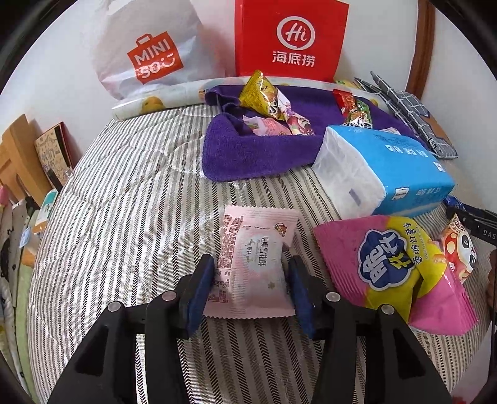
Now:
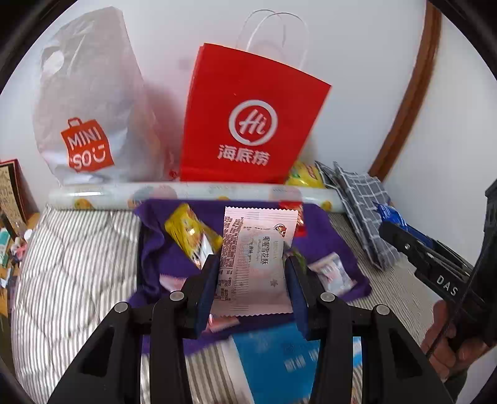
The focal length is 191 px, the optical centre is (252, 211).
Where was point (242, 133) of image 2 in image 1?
[289, 40]
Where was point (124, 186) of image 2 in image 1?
[194, 82]
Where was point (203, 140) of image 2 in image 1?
[258, 48]
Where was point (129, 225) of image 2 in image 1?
[201, 111]
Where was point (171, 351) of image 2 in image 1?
on the gripper
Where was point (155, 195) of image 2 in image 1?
[225, 83]
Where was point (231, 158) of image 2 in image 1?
[284, 61]
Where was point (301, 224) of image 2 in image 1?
[356, 108]
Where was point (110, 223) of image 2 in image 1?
[180, 113]
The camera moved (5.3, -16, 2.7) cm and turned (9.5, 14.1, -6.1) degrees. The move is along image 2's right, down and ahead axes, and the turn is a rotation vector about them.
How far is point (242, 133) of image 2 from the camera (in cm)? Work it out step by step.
Match in image 1: (289, 40)
Lens distortion: too large to triangulate
Estimated depth ≈ 31.0 cm
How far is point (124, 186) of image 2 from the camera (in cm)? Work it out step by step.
Match in image 1: (194, 82)
Lens distortion: too large to triangulate
Estimated depth ≈ 25.1 cm
